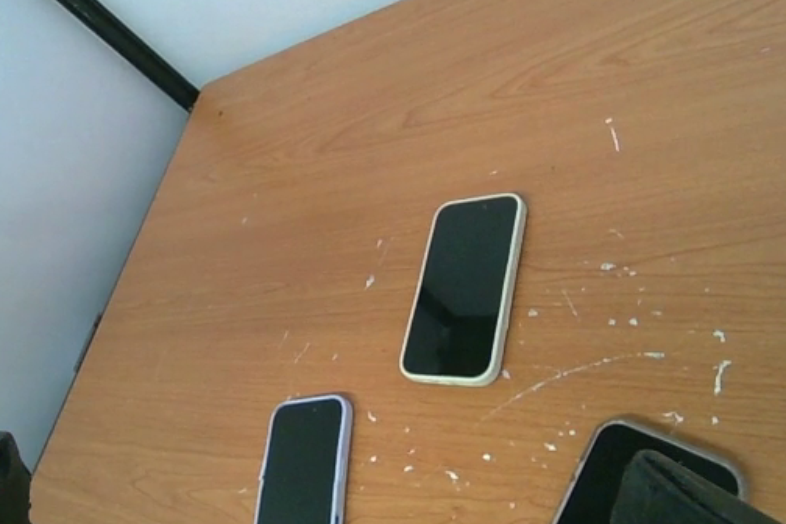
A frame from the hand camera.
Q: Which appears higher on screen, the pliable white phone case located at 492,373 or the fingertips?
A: In the photo, the pliable white phone case located at 492,373 appears higher than the fingertips.
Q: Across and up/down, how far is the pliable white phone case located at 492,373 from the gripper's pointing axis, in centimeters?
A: The sideways and vertical offset from the gripper's axis to the pliable white phone case located at 492,373 is 11 centimeters to the right and 18 centimeters down.
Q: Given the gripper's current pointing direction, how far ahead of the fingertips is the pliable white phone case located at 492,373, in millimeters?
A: The pliable white phone case located at 492,373 is 253 millimeters ahead.
